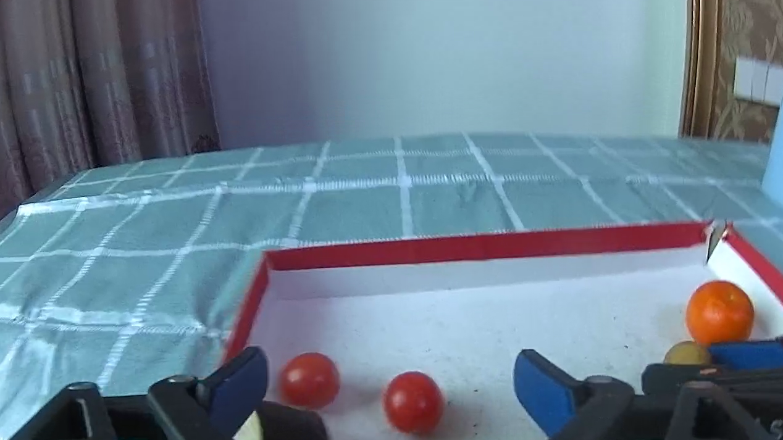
Query: is the tomato at column 412, row 397 thinner than 1 cm across
(Y/N)
Result: N
Query: nearer the camera? the shallow red-rimmed white box at column 447, row 308 or the tomato at column 412, row 397
Use a full sentence.
Result: Between the shallow red-rimmed white box at column 447, row 308 and the tomato at column 412, row 397, the lens is nearest to the tomato.
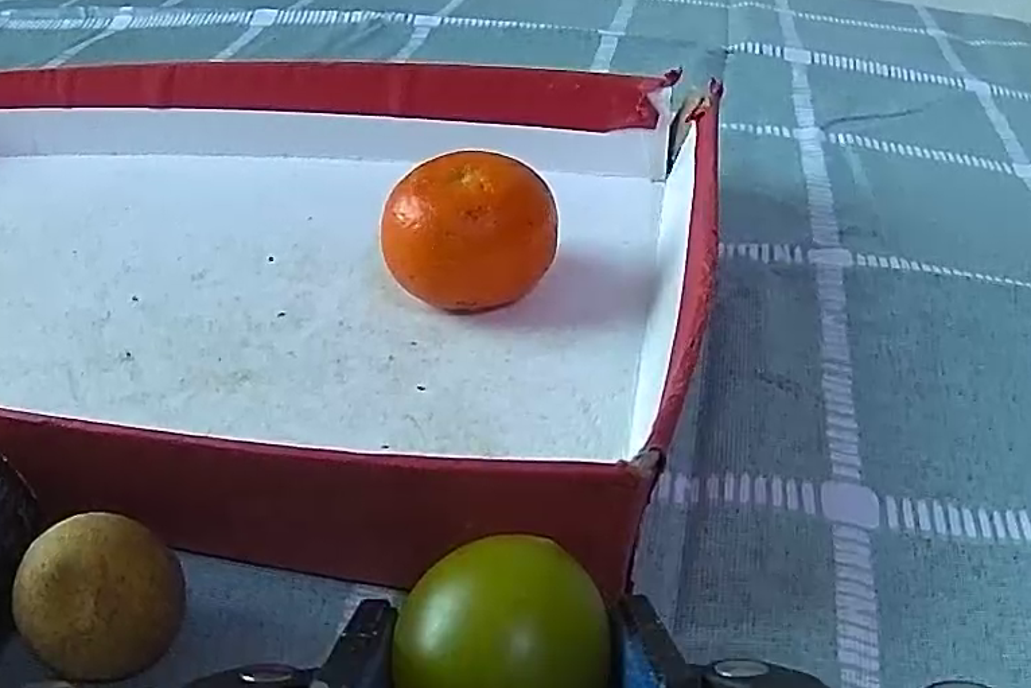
Query: is the orange fruit at column 471, row 221 thinner than 10 cm across
(Y/N)
Result: Y
Query: nearer the camera? the tomato at column 501, row 634 or the orange fruit at column 471, row 221
Use a full sentence.
Result: Between the tomato at column 501, row 634 and the orange fruit at column 471, row 221, the lens is nearest to the tomato.
